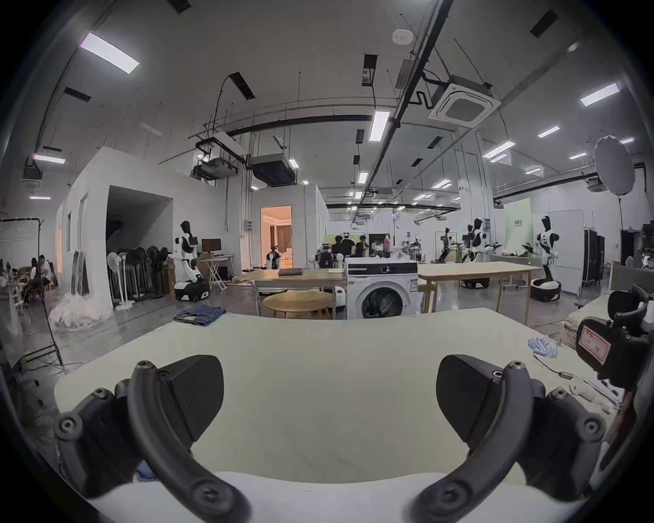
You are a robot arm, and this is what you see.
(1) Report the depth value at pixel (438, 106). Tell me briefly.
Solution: Pixel (438, 106) lies at roughly 2.15 metres from the camera.
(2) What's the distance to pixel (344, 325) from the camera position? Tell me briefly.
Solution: Pixel (344, 325) lies at roughly 0.99 metres from the camera.
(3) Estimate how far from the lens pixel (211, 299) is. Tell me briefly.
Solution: From the lens, pixel (211, 299) is about 3.30 metres away.
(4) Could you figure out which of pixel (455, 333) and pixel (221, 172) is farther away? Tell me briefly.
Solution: Of pixel (455, 333) and pixel (221, 172), the more remote from the camera is pixel (221, 172).
